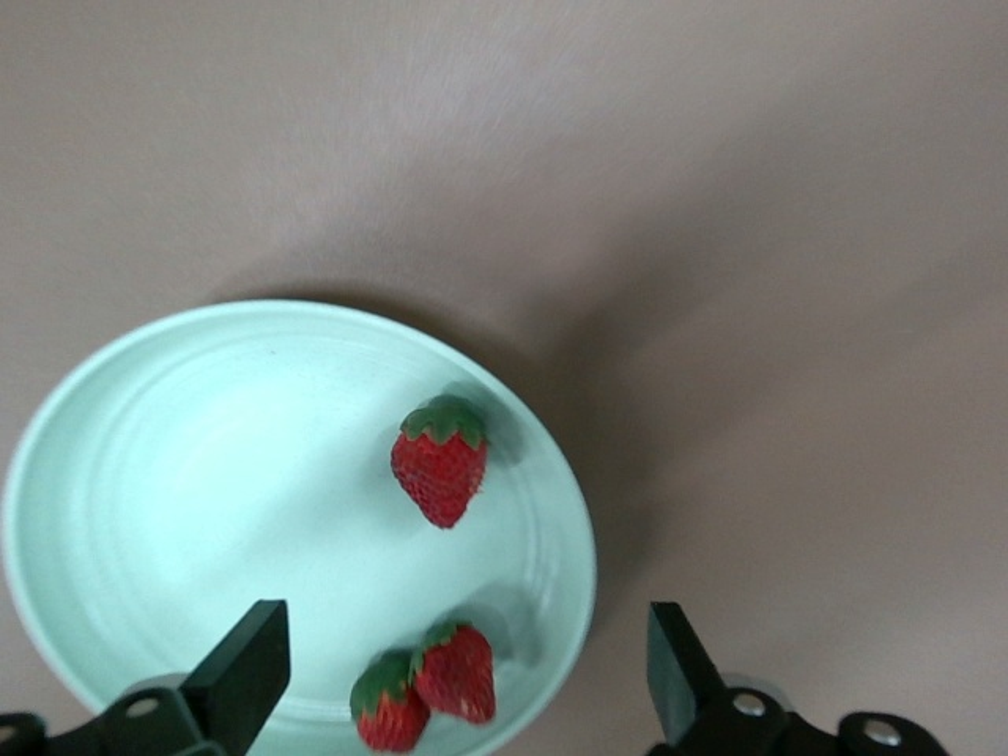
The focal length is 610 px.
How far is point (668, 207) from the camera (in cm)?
19.8
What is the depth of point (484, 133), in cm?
19.1
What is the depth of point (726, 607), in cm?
24.7
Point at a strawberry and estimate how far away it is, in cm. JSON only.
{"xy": [438, 452], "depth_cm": 19.2}
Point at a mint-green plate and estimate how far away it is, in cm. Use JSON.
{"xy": [200, 473], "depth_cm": 21.9}
